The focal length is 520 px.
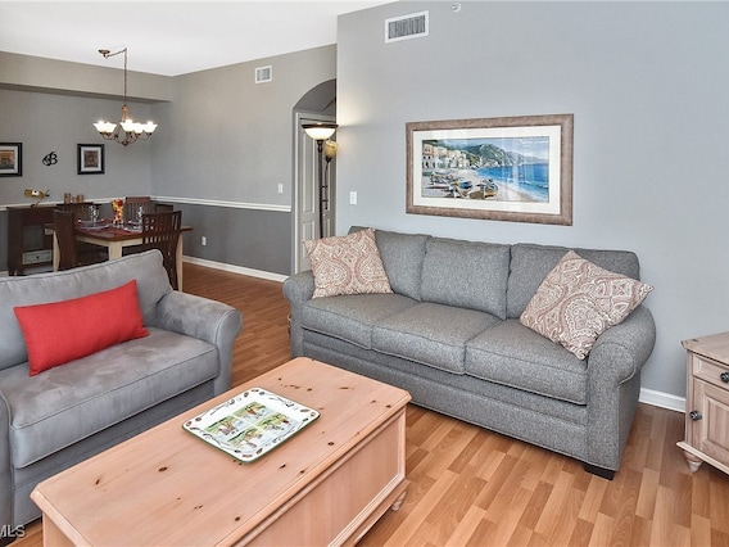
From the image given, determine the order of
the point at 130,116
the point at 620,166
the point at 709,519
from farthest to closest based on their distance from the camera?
1. the point at 130,116
2. the point at 620,166
3. the point at 709,519

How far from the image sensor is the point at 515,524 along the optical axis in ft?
7.06

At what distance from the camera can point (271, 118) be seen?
631 cm

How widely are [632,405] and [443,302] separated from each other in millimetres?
1249

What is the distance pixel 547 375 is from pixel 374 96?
2738mm

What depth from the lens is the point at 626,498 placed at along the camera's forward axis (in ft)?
7.67

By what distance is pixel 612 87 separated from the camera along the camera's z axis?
3.19m

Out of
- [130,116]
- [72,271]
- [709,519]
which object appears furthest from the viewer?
[130,116]

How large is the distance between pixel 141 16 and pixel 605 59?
147 inches

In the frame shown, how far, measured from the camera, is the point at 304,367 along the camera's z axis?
2.52m

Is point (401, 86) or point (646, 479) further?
point (401, 86)

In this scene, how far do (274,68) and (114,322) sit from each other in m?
4.46

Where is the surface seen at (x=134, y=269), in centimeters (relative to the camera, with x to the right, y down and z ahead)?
(-134, -3, 297)

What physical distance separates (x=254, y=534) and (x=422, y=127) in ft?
10.7

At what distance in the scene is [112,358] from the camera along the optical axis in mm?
2465

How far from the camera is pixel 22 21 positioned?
462cm

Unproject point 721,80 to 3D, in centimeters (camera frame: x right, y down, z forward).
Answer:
(192, -104, 286)

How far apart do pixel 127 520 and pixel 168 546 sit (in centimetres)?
17

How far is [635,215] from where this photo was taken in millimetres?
3182

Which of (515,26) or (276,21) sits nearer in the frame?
(515,26)

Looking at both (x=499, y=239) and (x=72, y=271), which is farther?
(x=499, y=239)

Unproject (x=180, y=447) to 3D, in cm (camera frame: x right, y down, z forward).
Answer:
(-63, 60, 176)

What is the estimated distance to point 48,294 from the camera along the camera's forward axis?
2.52 meters
